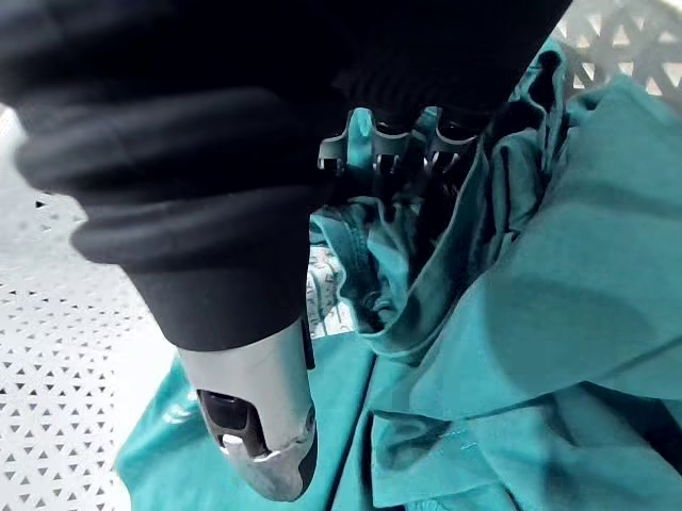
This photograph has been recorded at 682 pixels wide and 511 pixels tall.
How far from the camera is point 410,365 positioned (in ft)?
0.46

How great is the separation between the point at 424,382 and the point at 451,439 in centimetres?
2.0

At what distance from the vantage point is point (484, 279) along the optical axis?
0.350 feet

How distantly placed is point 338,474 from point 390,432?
0.098 feet

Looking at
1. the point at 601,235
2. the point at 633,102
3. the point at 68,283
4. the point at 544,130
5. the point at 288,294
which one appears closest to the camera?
the point at 288,294

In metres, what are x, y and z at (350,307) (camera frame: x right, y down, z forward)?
(0.008, 0.019, 0.155)

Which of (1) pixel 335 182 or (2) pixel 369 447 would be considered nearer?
(2) pixel 369 447

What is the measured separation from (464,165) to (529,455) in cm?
11.6

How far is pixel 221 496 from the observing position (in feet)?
0.53

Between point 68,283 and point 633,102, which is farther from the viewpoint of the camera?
point 68,283

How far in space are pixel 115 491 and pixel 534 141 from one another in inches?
12.05

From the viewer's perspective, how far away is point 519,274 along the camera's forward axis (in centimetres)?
9.9

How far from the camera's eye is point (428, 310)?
136mm

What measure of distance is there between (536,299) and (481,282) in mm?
17

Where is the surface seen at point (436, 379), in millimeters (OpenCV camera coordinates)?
(36, 39, 112)

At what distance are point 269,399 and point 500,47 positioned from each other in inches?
3.49

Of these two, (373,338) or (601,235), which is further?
(373,338)

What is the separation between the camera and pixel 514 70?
7.8 centimetres

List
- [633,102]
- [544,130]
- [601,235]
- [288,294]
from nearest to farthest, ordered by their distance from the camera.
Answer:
1. [288,294]
2. [601,235]
3. [633,102]
4. [544,130]

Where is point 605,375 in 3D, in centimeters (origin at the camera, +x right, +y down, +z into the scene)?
(7.6, 3.0, 9.0)

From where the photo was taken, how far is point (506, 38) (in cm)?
6.4

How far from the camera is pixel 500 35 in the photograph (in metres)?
0.06

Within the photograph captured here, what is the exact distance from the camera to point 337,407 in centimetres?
14.4
